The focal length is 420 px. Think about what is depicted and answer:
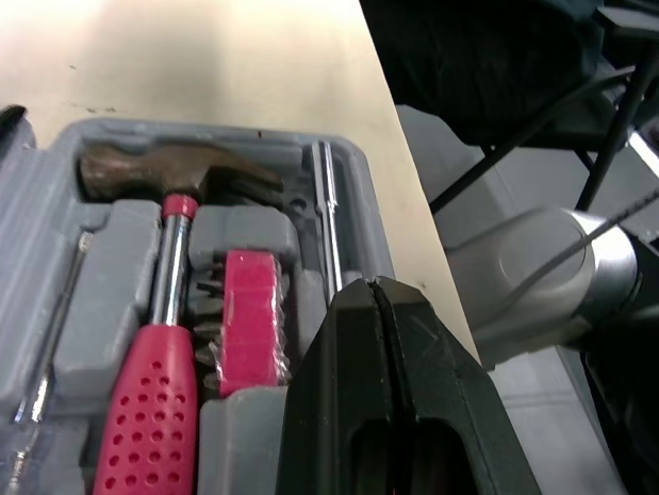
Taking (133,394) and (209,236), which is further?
(209,236)

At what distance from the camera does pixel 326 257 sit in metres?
0.145

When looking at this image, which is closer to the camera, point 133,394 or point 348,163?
point 133,394

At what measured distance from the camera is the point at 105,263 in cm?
12.8

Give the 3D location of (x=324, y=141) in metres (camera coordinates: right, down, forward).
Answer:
(-0.002, -0.045, 0.178)

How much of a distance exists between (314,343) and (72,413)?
7.9 cm

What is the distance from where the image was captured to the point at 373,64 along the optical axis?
25.5cm

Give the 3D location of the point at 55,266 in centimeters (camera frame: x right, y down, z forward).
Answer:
(-8.3, 0.6, 12.6)

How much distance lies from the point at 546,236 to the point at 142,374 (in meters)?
0.261

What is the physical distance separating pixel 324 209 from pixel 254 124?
69 mm

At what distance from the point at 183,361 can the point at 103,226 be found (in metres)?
0.059

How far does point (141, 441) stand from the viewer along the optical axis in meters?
0.099

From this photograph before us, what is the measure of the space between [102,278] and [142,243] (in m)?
0.016

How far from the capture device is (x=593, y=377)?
0.275 m

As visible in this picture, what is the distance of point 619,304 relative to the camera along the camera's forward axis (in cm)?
26.4

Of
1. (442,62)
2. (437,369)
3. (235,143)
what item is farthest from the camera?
(442,62)

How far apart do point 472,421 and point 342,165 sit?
130mm

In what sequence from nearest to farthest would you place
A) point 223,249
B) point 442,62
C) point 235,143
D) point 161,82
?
1. point 223,249
2. point 235,143
3. point 161,82
4. point 442,62

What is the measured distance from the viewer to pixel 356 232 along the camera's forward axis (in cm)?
15.3

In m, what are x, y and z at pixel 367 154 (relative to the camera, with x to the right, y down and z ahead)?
(0.019, -0.046, 0.207)

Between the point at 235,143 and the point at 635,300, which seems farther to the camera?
the point at 635,300

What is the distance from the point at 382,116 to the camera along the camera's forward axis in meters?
0.228

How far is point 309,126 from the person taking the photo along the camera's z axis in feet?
0.670
